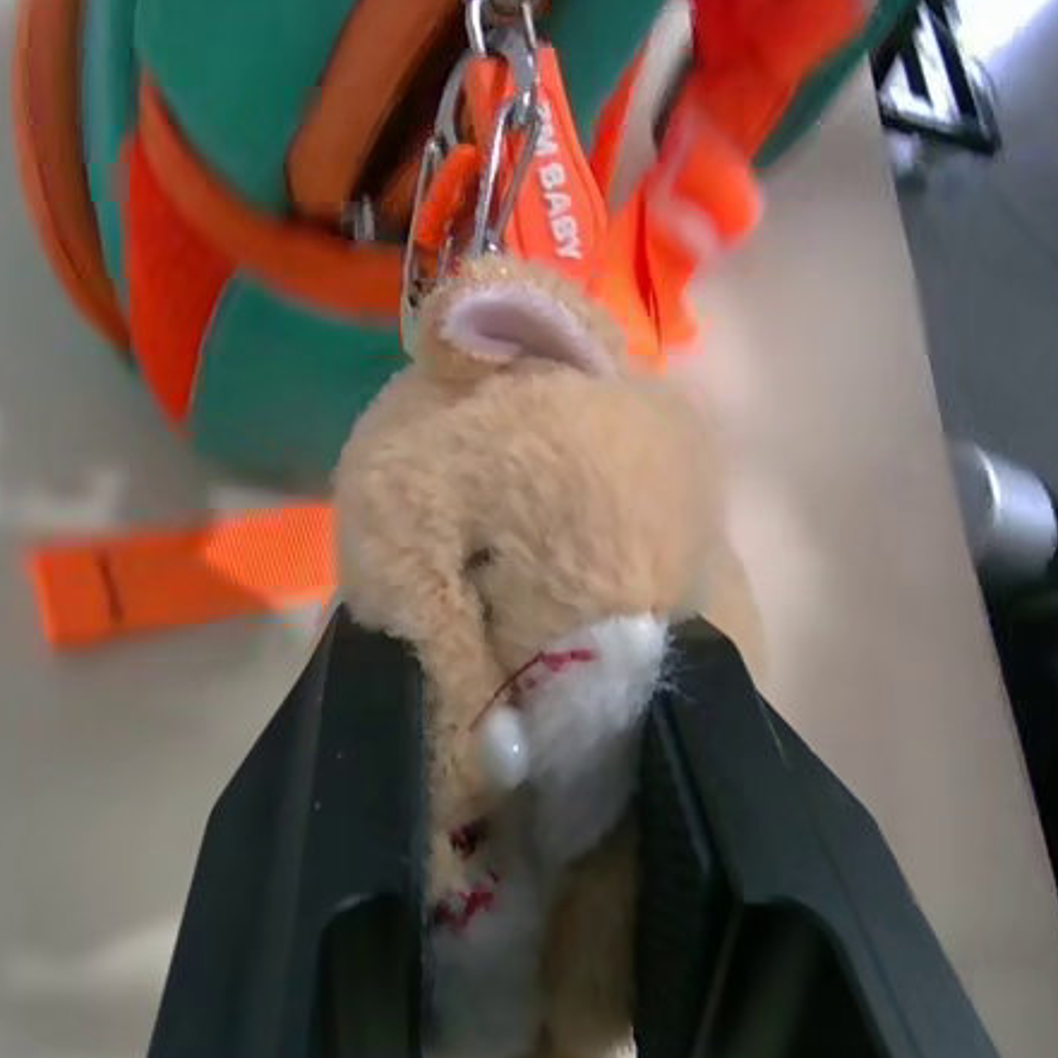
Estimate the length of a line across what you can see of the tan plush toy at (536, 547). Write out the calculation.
True size ≈ 6.5 cm
Edges: (488, 259), (619, 1040)
Size in pixels = √((619 - 488)² + (1040 - 259)²) = 792 px
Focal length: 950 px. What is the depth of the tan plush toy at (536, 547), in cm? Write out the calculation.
Depth = focal length · true size / size in pixels = 950 · 6.5 / 792 = 7.8 cm
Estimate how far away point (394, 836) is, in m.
0.060
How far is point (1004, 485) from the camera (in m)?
0.340
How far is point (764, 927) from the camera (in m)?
0.061
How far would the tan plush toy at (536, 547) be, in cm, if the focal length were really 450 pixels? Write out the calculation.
Depth = focal length · true size / size in pixels = 450 · 6.5 / 792 = 3.7 cm
